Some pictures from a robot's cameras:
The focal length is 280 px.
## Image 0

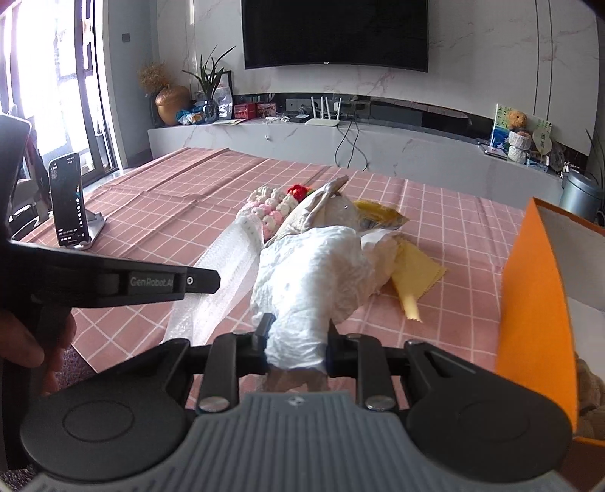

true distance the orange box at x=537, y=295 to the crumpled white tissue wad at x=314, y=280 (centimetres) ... 18.9
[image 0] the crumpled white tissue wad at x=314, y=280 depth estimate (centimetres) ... 13.2
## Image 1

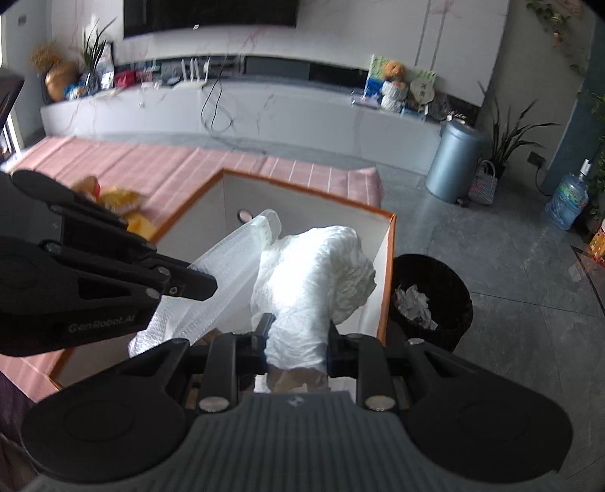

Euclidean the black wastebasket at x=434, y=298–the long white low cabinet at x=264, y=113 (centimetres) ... 126.6
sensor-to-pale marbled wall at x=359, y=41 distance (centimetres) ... 122.4
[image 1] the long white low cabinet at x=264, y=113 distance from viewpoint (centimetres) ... 140.5
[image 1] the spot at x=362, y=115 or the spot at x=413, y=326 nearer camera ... spot at x=413, y=326
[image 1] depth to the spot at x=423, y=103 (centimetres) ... 131.1
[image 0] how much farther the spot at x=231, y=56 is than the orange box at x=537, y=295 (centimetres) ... 152.0
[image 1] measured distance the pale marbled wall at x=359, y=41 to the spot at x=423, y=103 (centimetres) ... 50.5
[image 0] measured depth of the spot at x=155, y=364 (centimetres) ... 7.5
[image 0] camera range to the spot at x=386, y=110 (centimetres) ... 151.4
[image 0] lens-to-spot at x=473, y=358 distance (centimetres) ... 21.9
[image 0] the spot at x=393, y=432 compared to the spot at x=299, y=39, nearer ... spot at x=393, y=432
